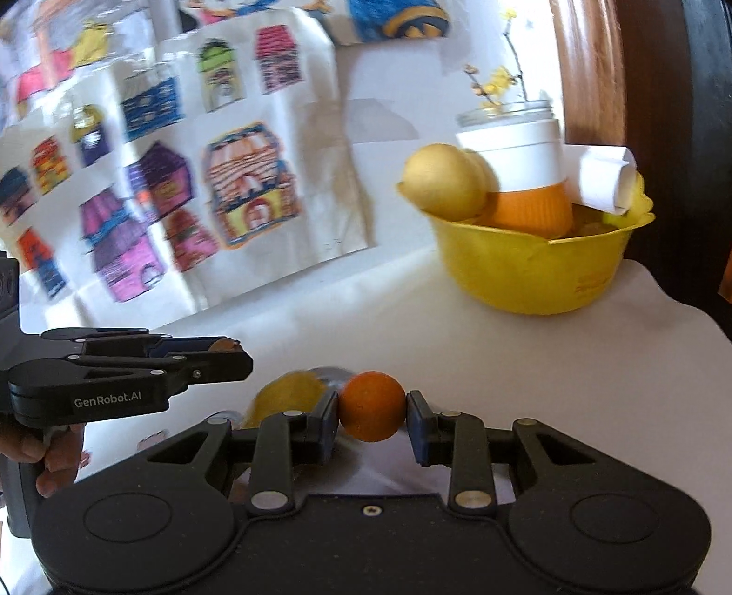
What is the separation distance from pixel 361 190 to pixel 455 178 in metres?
0.14

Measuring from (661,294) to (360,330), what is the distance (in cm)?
29.3

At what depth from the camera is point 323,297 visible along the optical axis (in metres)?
0.35

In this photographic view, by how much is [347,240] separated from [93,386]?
0.918ft

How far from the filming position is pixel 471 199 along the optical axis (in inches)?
8.70

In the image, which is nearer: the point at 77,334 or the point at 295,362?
the point at 77,334

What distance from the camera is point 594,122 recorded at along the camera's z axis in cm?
25.5

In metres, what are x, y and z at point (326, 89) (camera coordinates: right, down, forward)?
(-0.036, -0.187, 0.272)

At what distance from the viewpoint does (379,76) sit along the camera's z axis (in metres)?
0.28

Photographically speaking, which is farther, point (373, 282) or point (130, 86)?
point (373, 282)

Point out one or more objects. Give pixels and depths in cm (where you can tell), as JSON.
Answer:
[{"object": "rolled white paper", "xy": [601, 179], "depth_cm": 21.6}, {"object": "small orange fruit", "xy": [372, 413], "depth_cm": 13.4}, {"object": "white-and-orange cup", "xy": [527, 182], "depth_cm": 22.0}, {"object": "glass jar", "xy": [506, 111]}]

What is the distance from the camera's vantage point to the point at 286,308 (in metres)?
0.35

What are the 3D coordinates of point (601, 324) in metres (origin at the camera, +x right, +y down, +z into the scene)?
(0.194, 0.020, 0.239)

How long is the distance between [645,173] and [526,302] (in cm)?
23.8

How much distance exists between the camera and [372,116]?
0.30 meters

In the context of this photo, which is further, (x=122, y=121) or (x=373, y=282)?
(x=373, y=282)

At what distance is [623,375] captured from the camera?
19.6cm

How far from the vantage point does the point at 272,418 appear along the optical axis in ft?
0.31
